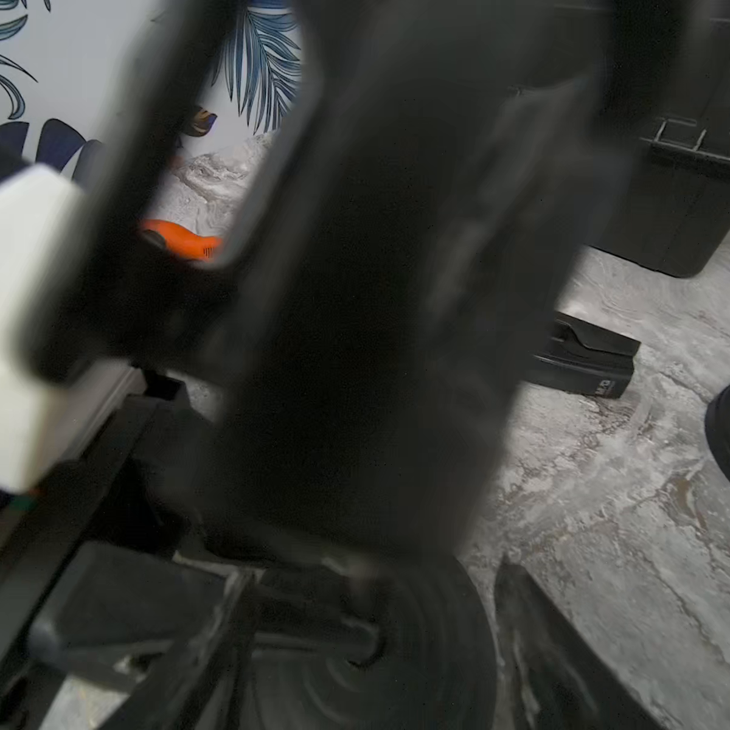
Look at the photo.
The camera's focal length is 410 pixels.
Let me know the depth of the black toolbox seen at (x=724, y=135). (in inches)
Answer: 11.1
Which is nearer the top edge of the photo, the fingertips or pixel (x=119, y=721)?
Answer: the fingertips
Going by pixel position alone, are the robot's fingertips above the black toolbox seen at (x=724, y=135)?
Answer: no
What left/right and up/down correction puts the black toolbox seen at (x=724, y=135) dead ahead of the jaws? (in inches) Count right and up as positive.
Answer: (9.2, 3.5)
